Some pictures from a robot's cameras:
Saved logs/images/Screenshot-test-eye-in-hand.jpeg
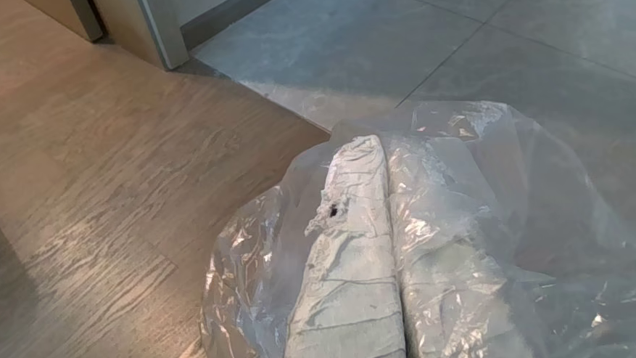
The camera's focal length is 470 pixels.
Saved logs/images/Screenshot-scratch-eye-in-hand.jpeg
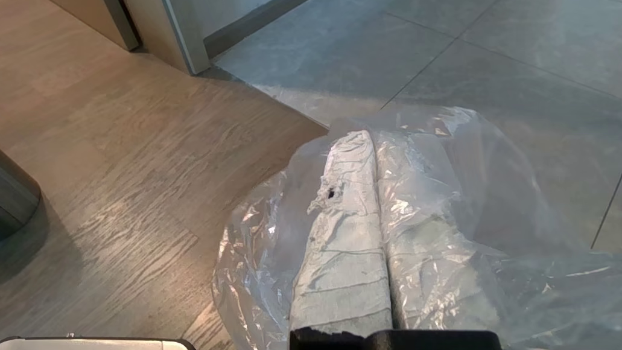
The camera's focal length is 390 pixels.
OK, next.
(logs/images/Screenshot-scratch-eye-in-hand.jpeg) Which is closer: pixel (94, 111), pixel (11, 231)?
pixel (11, 231)

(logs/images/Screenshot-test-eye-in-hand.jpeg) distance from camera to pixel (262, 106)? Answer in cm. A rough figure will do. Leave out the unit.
117

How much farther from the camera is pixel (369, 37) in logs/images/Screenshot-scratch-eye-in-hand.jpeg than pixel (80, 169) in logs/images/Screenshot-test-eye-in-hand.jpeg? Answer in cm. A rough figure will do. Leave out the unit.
29

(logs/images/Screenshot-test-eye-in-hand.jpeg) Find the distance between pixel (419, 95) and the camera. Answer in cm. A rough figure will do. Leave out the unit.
116

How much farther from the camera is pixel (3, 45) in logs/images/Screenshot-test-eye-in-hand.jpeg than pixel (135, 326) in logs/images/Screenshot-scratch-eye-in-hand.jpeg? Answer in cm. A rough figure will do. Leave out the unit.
63

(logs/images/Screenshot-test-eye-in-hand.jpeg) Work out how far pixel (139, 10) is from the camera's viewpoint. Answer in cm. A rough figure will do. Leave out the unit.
116

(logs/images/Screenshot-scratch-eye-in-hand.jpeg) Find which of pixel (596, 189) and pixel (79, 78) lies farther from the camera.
pixel (79, 78)

